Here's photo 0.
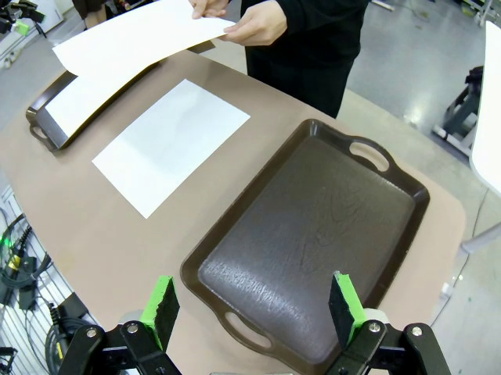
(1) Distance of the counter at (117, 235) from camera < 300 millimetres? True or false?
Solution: False
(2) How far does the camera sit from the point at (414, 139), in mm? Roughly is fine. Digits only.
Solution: 1393
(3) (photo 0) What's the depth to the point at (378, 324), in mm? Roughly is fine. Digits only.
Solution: 88
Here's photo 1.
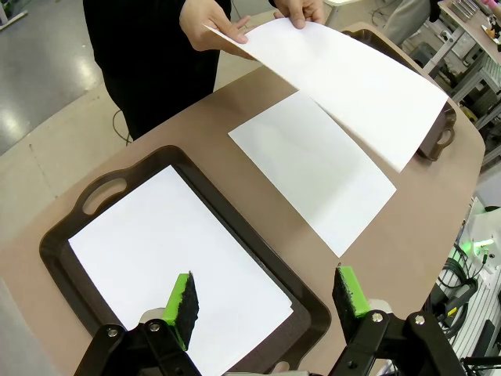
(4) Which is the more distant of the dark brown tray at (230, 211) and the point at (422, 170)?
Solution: point at (422, 170)
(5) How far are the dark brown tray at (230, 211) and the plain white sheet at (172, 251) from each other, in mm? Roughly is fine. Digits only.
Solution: 108
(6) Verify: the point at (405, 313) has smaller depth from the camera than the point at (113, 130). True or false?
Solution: True
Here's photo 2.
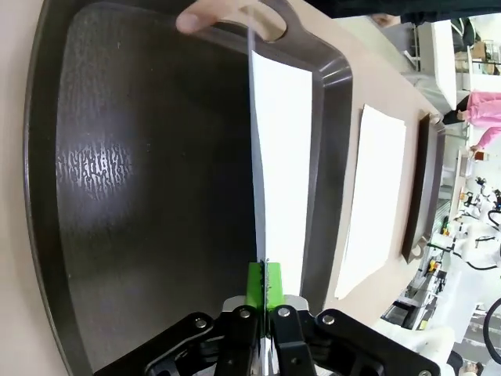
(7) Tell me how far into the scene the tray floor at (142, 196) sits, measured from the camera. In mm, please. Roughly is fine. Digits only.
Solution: 174
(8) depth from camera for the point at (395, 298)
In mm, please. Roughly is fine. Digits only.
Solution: 766
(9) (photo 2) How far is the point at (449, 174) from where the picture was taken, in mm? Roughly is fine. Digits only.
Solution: 1826
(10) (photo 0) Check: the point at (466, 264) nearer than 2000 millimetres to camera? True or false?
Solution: True
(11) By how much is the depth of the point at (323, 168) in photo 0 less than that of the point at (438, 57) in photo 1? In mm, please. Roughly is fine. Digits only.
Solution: 1108
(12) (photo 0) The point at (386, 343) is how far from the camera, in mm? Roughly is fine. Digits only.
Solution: 83
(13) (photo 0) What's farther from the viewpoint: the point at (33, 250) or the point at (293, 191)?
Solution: point at (33, 250)
